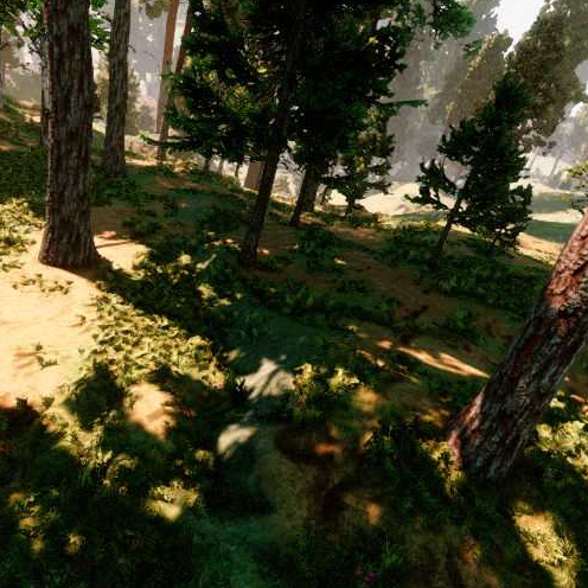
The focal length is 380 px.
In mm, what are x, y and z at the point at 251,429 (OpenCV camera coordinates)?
(-634, 1952, 5627)

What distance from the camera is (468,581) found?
4.36m

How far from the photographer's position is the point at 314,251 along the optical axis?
13777 millimetres

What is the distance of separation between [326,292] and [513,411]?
602 centimetres

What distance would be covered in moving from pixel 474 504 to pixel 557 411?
3.10 metres

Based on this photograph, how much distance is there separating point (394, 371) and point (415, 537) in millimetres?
2738

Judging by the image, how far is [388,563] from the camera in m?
4.09

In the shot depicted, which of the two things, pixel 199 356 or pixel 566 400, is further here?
pixel 566 400

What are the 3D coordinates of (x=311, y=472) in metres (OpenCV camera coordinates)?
(0.20, 2.28, 5.09)

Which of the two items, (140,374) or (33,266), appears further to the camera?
(33,266)

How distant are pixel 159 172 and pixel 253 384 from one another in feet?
56.1

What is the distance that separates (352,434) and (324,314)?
3.17 m

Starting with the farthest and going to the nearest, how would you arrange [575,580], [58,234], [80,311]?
[58,234]
[80,311]
[575,580]

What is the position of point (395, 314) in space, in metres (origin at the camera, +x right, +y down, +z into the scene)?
(2.52, 0.49, 9.87)

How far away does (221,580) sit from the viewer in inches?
156

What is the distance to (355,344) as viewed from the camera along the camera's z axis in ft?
23.8

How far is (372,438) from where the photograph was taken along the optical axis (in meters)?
5.44

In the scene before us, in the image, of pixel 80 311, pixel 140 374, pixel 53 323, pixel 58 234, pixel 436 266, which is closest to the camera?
pixel 140 374

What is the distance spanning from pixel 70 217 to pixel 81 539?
7462mm

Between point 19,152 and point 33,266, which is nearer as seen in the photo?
point 33,266

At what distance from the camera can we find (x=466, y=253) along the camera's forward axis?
1822cm

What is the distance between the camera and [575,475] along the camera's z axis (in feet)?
18.2

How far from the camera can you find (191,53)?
8.31m
